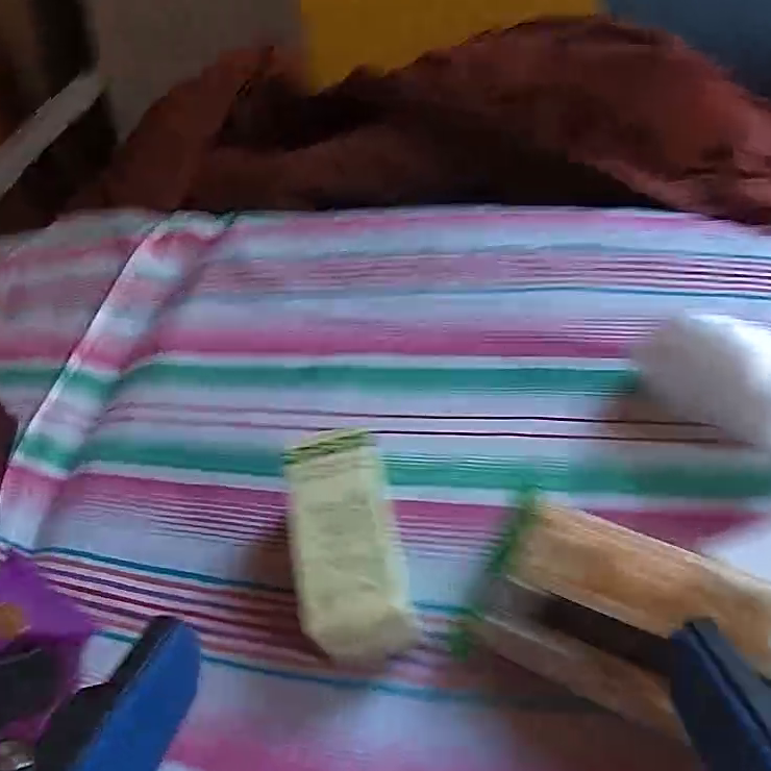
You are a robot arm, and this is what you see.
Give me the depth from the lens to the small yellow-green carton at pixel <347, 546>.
About 19.1 cm.
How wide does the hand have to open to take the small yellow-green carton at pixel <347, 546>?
About 3.4 cm.
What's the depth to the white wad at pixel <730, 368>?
About 20.6 cm.
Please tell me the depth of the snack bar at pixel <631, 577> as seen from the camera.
About 17.3 cm.
